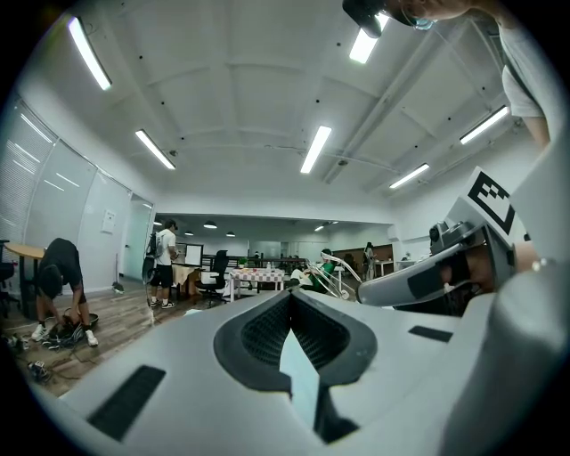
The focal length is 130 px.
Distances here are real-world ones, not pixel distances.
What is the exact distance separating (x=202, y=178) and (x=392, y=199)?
21.514ft

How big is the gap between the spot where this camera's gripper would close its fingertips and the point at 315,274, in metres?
2.693

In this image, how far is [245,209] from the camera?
3518mm

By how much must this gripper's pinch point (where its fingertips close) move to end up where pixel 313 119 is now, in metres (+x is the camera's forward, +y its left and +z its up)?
(2.118, -0.533, 2.146)

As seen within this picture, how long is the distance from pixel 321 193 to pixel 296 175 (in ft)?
3.155

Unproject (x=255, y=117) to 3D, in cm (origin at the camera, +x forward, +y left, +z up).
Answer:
(223.5, 63.1, 218.2)

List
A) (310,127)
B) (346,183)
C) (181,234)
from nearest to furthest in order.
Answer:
1. (310,127)
2. (346,183)
3. (181,234)

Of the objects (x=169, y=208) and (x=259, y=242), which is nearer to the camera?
(x=169, y=208)

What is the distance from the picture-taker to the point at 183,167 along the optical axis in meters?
3.368

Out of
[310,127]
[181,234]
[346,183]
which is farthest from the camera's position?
[181,234]

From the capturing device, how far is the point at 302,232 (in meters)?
5.253

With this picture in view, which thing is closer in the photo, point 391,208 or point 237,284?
point 237,284

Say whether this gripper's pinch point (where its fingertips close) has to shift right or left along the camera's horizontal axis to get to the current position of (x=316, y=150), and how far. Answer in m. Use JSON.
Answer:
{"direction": "right", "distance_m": 0.500}

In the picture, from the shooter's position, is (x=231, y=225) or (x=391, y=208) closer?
(x=391, y=208)

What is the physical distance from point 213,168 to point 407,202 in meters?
6.405

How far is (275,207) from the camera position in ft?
12.013

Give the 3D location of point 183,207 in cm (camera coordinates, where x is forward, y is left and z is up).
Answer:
(326.0, 295.0, 52.2)

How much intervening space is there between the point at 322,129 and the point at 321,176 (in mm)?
2442

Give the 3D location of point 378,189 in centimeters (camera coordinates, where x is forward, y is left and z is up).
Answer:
(419.7, -332.5, 130.2)

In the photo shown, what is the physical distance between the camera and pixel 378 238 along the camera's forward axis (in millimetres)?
4968

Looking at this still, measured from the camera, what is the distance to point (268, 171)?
3854 millimetres

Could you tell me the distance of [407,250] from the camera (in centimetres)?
361.9

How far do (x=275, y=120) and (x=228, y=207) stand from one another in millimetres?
2425

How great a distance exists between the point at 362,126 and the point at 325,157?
1.242 metres

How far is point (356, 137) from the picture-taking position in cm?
230.0

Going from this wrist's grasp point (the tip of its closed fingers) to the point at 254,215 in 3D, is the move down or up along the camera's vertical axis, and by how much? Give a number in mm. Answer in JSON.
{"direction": "up", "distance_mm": 305}

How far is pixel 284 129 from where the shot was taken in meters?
2.519
